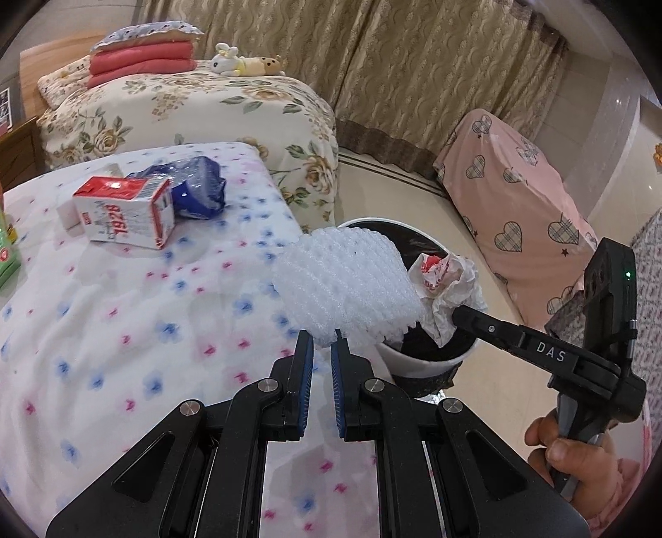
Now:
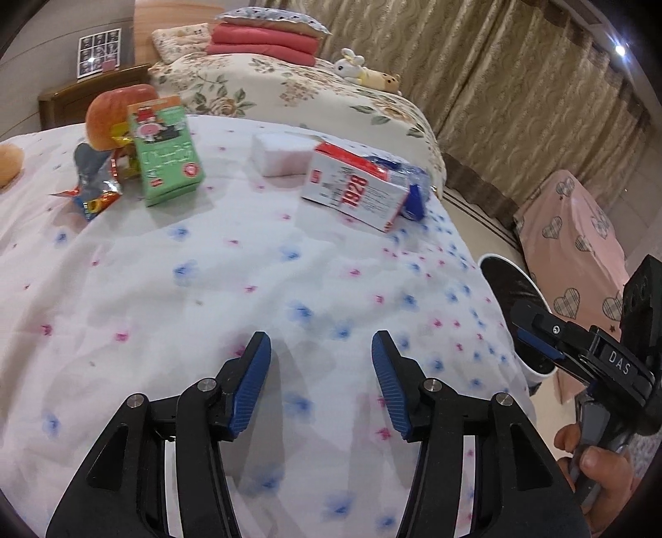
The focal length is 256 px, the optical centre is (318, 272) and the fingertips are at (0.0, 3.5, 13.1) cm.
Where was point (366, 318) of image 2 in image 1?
[115, 363]
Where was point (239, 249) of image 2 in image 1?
[33, 317]
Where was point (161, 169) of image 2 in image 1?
out of view
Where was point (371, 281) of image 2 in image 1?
[126, 318]
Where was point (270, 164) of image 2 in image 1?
[64, 218]
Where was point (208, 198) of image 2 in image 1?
[25, 270]
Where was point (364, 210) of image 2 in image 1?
[134, 234]
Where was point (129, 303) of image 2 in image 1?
out of view
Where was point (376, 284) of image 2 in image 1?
[130, 321]
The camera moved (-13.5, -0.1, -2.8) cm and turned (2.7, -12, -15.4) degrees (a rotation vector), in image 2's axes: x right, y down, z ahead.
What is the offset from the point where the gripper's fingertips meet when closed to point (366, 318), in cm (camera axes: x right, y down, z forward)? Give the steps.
Same point in image 1: (115, 363)
Lens distortion: too large to triangulate
Depth by eye ≈ 15.6 cm
Right of the camera = (x - centre x) × depth / focal length = (366 - 318) × 15.6 / 256 = 2.9 cm
Down from the camera = (y - centre y) × depth / focal length = (318 - 272) × 15.6 / 256 = 2.8 cm
From the fingertips = (right, down, depth) - fingertips = (2.9, 2.8, 15.6) - (0.0, 3.5, 13.1) = (2.9, -0.7, 2.5) cm
Is that point where the fingertips would close? no
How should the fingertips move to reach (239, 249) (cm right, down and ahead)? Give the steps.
Same point in image 1: (33, 317)
Lens distortion: too large to triangulate
Depth by eye ≈ 16.2 cm
Right of the camera ≈ -5.2 cm
Down from the camera ≈ -1.5 cm
From the fingertips = (right, down, depth) - fingertips = (-5.2, -1.5, 16.2) - (0.0, 3.5, 13.1) = (-5.2, -5.0, 3.1) cm
Is that point where the fingertips would close? no
